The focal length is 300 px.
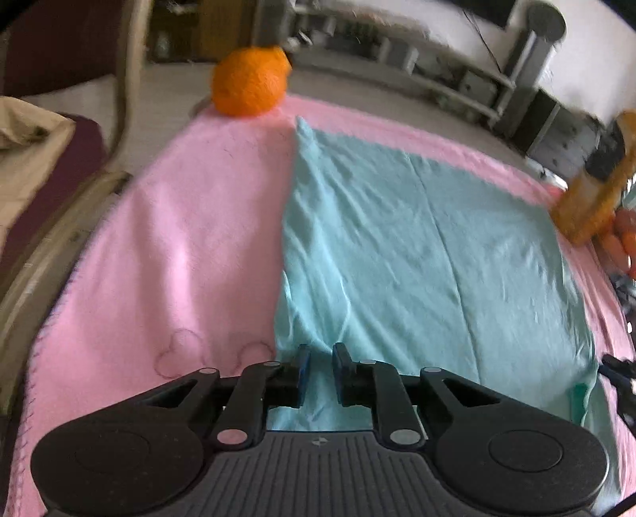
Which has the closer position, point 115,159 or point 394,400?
point 394,400

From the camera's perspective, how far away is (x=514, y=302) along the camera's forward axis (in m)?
0.243

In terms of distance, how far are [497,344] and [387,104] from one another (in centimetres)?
179.2

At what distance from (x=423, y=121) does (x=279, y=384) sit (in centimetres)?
184.6

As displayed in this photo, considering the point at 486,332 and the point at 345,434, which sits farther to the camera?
the point at 486,332

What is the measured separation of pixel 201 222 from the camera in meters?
0.220

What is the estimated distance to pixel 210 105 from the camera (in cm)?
34.5

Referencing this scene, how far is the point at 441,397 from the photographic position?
7.5 cm

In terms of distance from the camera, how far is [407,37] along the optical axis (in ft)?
4.676

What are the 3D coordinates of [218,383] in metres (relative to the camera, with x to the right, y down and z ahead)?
(-0.033, 0.033, 0.089)

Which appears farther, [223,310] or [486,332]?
[486,332]

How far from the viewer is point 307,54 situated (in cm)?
165.0

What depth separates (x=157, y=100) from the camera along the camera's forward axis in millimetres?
1148

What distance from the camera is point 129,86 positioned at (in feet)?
0.734

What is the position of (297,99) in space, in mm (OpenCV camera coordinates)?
(-38, -282, 394)

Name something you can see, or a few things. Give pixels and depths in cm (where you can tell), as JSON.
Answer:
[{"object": "orange drink bottle", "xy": [592, 199]}, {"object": "pink blanket", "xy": [179, 219], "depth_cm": 21.7}, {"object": "teal shirt", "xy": [417, 239], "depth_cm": 26.0}, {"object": "chair", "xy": [60, 239]}, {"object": "orange ball", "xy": [251, 82], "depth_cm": 28.4}]

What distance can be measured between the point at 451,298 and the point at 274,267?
143 mm

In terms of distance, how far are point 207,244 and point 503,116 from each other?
239.9 centimetres
